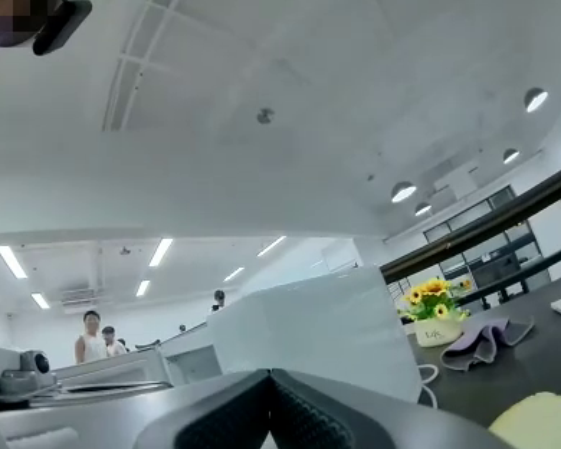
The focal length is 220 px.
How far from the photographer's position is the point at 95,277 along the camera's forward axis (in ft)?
14.22

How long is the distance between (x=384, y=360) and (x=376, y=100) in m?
4.10

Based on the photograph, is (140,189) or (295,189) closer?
(140,189)

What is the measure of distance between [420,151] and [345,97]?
105.38 inches

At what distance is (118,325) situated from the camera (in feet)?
15.75

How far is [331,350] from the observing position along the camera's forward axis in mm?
177

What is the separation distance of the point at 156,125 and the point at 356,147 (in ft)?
11.23

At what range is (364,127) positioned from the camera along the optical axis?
378.8 cm

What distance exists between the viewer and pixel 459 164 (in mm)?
4863

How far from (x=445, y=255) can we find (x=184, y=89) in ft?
9.50

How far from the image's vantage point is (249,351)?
6.07 inches

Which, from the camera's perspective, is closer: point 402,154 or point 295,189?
point 295,189

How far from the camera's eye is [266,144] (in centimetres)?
353.5

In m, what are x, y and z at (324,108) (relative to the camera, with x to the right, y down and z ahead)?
(0.669, -1.805, 3.261)

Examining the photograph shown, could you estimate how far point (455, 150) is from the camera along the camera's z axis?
474.5cm

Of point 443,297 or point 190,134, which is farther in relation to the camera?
point 190,134

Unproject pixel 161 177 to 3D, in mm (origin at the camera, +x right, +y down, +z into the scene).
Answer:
(-1313, -558, 2289)

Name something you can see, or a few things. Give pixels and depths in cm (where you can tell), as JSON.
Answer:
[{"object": "table", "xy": [469, 395]}, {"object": "small flower pot", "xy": [433, 311], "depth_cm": 44.9}]
